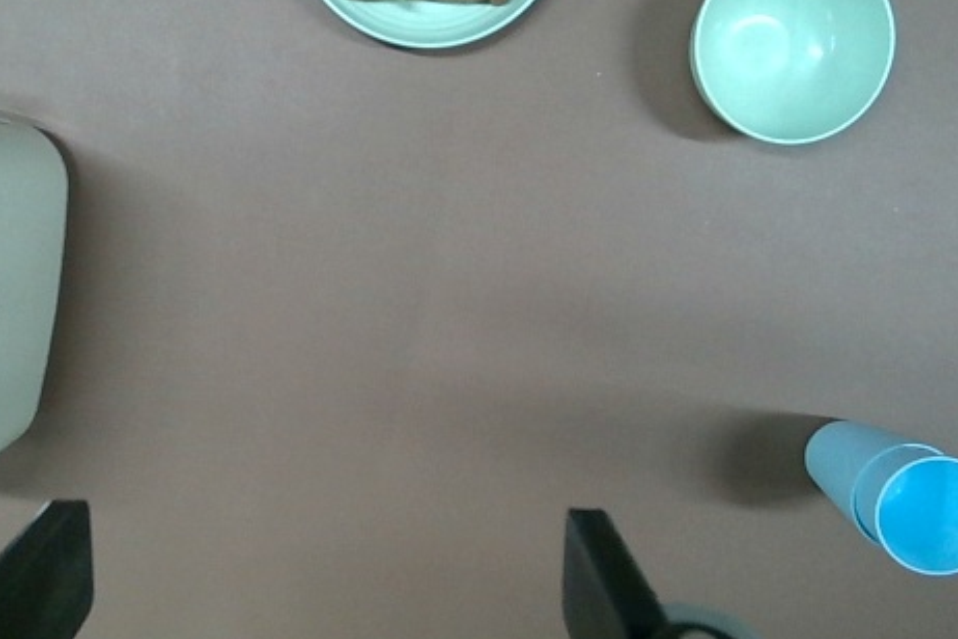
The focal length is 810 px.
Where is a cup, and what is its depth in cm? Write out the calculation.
Pixel: (915, 498)
Endpoints: (876, 542), (926, 444)
Apparent span = sqrt((926 - 876)^2 + (542 - 444)^2) = 110 px
Physical span ≈ 7.4 cm
Depth = focal length * physical span / apparent span = 810 * 7.4 / 110 = 54.5 cm
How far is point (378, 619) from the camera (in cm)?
64.1
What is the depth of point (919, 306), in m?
0.610
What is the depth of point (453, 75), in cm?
59.6
